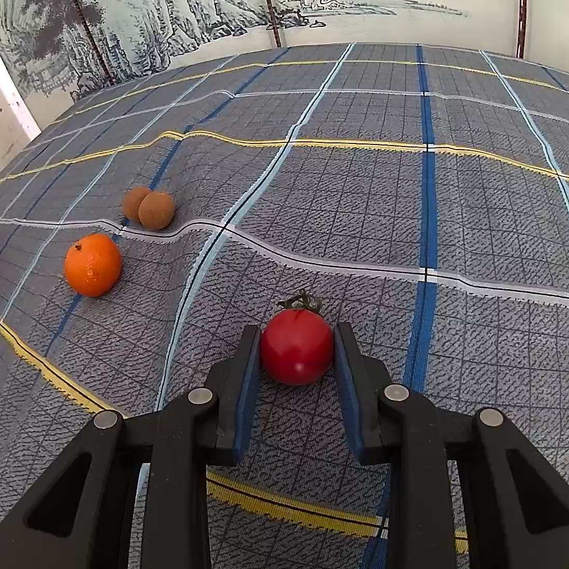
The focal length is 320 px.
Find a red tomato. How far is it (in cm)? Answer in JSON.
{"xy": [297, 341], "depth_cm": 10.7}
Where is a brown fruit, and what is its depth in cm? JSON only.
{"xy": [156, 211], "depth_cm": 18.7}
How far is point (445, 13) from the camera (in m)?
0.406
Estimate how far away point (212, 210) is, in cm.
17.0
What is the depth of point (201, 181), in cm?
19.4
